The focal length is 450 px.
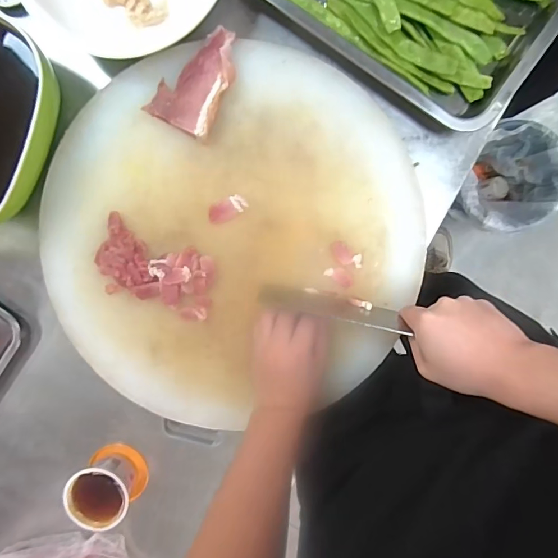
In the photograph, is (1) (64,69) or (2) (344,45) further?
(1) (64,69)

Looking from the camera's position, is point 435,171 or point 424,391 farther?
point 435,171

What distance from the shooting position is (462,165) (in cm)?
55.4

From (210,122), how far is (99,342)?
30.1 cm

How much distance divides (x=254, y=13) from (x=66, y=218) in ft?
1.134

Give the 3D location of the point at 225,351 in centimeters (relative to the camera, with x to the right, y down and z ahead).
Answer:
(-6.7, 9.1, 56.7)

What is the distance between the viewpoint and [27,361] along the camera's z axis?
0.616 m

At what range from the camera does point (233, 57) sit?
0.514m

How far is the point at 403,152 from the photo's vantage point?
1.705ft

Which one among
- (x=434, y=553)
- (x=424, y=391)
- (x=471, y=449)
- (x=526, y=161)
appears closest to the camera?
(x=434, y=553)

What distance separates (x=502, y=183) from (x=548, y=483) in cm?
112.0

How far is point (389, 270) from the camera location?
0.531m

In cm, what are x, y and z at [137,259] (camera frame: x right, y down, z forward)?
(-17.1, -2.3, 54.1)

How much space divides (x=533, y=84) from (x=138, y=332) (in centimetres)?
99.4

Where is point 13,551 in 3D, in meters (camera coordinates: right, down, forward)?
(-0.356, 0.365, 0.599)

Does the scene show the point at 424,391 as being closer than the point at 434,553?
No

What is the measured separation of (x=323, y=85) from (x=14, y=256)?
453 mm

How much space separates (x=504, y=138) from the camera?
1083 mm

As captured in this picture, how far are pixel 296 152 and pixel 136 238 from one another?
0.719 feet

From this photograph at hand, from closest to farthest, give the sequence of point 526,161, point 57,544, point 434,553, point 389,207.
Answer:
point 434,553
point 389,207
point 57,544
point 526,161

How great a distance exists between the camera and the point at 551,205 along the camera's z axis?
3.443 feet

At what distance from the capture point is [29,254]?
23.59 inches

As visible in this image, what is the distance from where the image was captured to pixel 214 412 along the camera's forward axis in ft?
1.864
